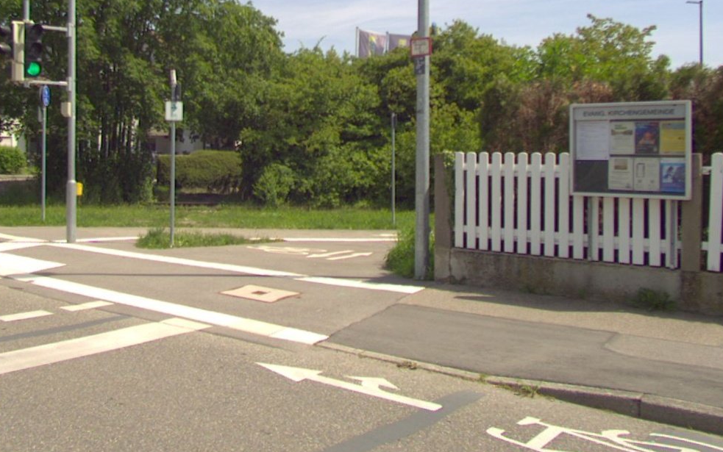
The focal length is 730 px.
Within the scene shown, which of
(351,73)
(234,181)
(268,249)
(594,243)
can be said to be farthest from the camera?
(234,181)

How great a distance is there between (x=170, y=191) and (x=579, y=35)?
16.6m

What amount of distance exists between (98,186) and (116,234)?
29.0ft

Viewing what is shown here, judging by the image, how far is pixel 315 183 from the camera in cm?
2241

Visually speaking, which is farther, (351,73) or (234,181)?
(234,181)

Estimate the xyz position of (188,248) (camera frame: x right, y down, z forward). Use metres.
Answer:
(-2.72, 0.36, 11.39)

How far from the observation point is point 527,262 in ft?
25.5

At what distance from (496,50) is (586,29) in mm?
4534

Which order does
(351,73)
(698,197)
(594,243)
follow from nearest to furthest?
(698,197) < (594,243) < (351,73)

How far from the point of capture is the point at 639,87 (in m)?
7.34

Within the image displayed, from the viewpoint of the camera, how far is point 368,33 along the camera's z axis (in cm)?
3920

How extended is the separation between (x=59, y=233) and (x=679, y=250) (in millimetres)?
10755

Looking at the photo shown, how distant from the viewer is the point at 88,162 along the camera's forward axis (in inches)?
855

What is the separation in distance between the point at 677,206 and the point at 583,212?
0.82 m

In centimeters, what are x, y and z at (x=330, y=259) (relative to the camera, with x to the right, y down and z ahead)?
(-47, 46, 1089)

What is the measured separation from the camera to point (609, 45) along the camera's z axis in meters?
27.3

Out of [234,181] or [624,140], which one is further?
[234,181]

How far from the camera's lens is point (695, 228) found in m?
7.34

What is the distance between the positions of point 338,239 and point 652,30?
18.9 m

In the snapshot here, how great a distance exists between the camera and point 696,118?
684 cm

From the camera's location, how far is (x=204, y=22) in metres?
23.2

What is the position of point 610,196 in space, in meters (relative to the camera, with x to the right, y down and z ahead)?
(2.30, -0.29, 7.34)

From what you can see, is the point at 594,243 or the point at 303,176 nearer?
the point at 594,243
